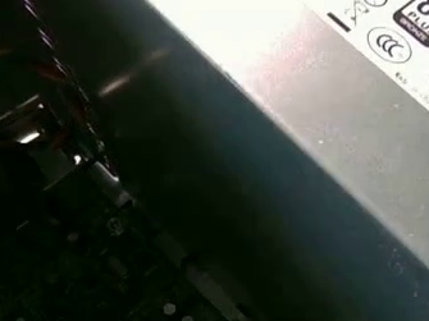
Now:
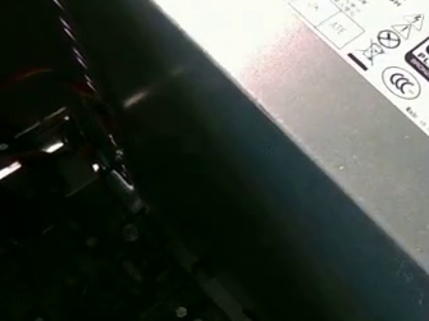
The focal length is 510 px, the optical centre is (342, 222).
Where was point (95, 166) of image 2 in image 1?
[76, 158]
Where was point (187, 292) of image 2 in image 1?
[176, 288]
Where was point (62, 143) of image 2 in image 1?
[37, 134]
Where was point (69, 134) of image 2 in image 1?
[45, 124]
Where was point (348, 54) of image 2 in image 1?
[328, 14]
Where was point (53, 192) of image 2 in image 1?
[29, 185]
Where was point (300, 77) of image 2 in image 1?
[272, 40]
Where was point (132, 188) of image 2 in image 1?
[117, 180]
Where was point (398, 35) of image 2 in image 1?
out of view
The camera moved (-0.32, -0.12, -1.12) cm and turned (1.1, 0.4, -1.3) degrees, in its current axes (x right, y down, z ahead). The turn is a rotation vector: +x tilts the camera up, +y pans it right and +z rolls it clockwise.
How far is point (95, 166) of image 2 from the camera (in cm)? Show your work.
In image 1: (76, 158)
Lens distortion: small
Corrected for the turn = (76, 158) rotated by (-1.1, -0.4, 1.3) degrees = (73, 162)
Parallax in x = 73 - 95 = -22 px
Pixels from centre = 73 - 342 = -269 px
Depth = (focal length · move right - pixels from centre · move ahead) / parallax = (510 · (-0.32) - (-269) · (-1.12)) / (-22) = (-163.2 - 301.28) / (-22) = -464.48 / (-22) = 21.1 cm
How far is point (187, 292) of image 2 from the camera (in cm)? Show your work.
In image 1: (176, 288)
Lens distortion: small
Corrected for the turn = (176, 288) rotated by (-1.1, -0.4, 1.3) degrees = (170, 294)
Parallax in x = 170 - 187 = -17 px
Pixels from centre = 170 - 342 = -172 px
Depth = (focal length · move right - pixels from centre · move ahead) / parallax = (510 · (-0.32) - (-172) · (-1.12)) / (-17) = (-163.2 - 192.64) / (-17) = -355.84 / (-17) = 20.9 cm
